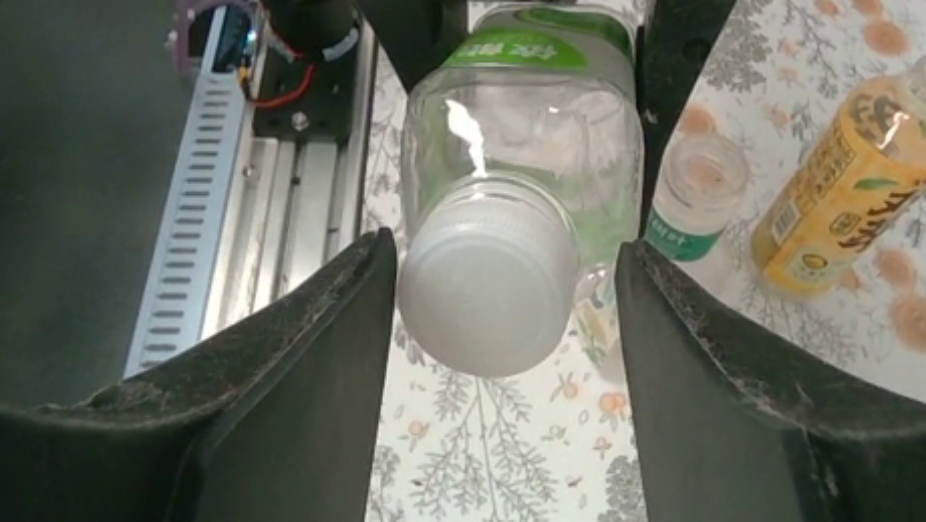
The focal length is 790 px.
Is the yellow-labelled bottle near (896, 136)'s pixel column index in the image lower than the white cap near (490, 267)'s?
no
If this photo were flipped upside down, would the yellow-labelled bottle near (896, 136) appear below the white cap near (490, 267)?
yes
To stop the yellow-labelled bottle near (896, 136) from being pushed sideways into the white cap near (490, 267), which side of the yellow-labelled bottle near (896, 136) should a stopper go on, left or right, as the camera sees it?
left
